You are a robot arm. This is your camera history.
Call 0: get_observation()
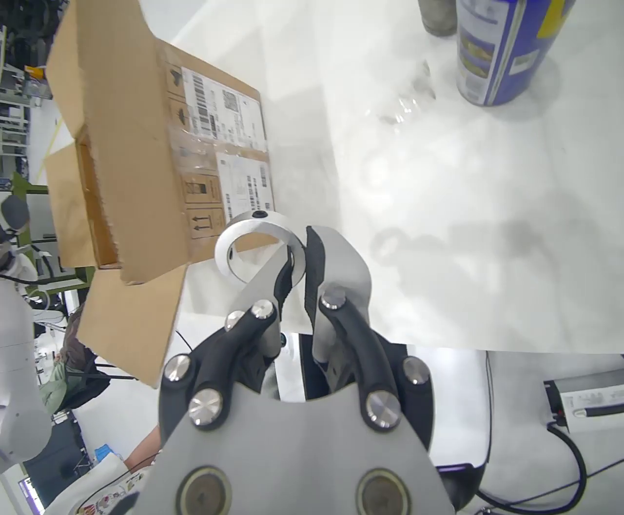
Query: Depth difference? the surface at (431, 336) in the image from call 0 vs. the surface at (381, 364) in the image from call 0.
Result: ~7.9 inches
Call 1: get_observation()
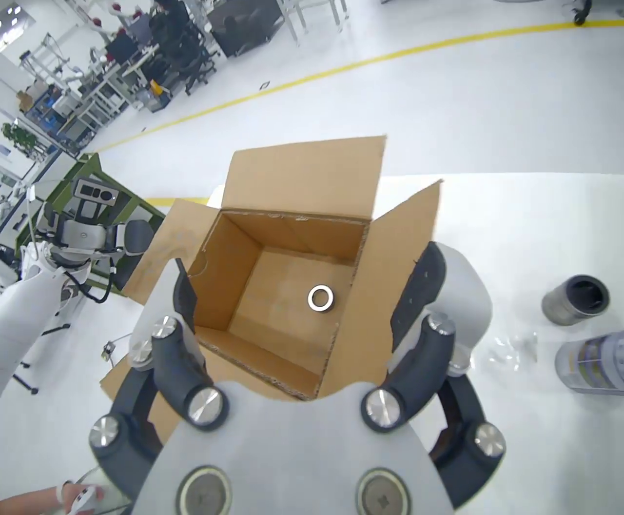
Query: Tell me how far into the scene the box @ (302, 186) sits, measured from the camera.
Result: ~14.6 inches
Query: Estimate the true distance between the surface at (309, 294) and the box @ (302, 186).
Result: ~8.2 inches
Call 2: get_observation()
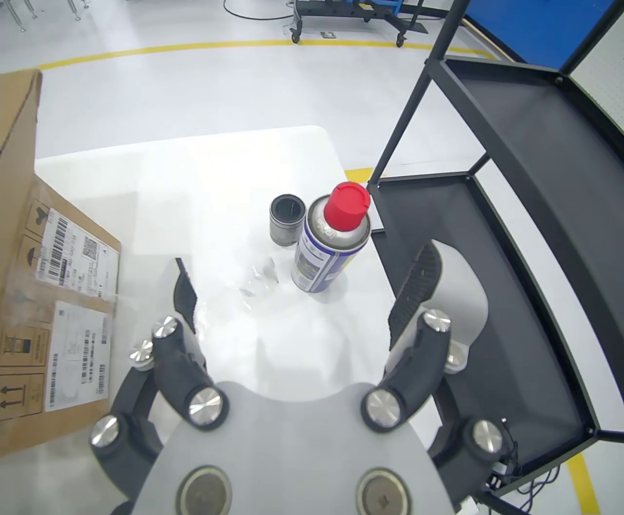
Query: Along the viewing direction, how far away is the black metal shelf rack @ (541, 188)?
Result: ~10.5 inches
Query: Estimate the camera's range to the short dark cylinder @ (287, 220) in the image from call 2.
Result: ~12.4 inches
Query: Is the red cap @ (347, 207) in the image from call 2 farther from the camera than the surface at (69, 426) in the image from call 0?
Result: nope
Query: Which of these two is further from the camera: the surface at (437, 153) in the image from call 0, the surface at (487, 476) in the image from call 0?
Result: the surface at (487, 476) in the image from call 0
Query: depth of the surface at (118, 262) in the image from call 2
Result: ~13.0 inches
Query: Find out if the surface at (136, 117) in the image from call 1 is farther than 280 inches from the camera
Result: nope
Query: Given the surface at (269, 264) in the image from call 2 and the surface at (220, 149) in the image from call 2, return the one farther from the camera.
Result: the surface at (220, 149) in the image from call 2
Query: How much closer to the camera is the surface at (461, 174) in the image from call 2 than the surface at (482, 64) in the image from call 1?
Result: 27.5 inches
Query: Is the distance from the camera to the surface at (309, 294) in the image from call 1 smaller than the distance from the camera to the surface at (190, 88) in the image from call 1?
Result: yep
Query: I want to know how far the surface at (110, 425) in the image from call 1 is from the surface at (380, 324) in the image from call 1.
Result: ~7.1 inches
